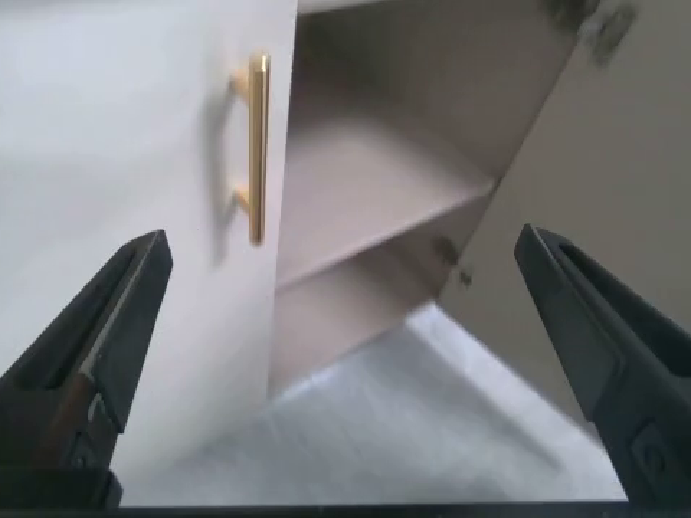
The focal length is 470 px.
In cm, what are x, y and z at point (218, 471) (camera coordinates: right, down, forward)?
(-21.3, 35.4, 76.3)

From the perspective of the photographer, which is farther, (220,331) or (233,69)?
(220,331)

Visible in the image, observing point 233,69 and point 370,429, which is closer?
point 233,69

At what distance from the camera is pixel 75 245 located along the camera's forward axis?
0.266m

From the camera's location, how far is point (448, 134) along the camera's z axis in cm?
68.6

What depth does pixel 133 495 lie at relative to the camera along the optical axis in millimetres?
697

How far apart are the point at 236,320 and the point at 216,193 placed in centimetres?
18.8

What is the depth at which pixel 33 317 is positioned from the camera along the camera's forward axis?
0.287m

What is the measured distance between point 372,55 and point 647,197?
1.455 feet

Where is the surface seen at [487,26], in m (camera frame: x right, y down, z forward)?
(0.164, -0.272, 0.563)

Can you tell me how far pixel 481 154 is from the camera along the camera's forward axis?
2.136 ft

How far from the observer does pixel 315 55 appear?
2.606 feet

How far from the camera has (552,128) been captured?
21.33 inches

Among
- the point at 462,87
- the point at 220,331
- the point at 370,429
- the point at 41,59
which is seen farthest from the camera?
the point at 370,429

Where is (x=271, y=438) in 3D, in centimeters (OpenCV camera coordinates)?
(-13.2, 31.5, 81.5)

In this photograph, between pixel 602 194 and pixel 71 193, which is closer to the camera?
pixel 71 193

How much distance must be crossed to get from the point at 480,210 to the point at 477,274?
0.357 ft

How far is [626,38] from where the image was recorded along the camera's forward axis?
448mm

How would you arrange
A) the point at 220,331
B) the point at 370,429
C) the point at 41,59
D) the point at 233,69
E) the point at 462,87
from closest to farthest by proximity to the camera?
the point at 41,59 → the point at 233,69 → the point at 220,331 → the point at 462,87 → the point at 370,429

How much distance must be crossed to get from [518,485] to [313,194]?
67.8cm

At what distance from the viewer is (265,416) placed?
32.67 inches

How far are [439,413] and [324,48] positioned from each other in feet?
2.302

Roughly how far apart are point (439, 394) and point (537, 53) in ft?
2.109
